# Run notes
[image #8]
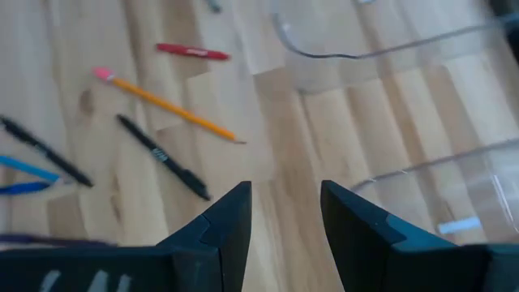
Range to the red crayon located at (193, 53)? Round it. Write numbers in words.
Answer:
thirty-one centimetres
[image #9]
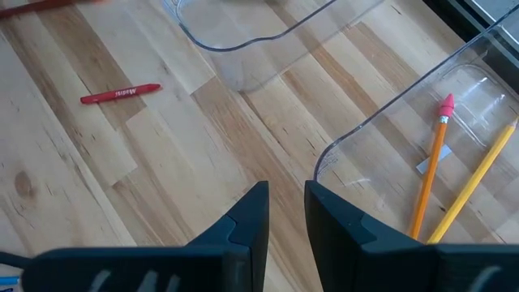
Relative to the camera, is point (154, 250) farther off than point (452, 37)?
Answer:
no
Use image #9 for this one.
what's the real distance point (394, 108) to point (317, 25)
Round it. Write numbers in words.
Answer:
thirteen centimetres
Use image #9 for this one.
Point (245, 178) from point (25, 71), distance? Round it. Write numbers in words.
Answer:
twenty-nine centimetres
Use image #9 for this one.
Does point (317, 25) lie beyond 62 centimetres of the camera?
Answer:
no
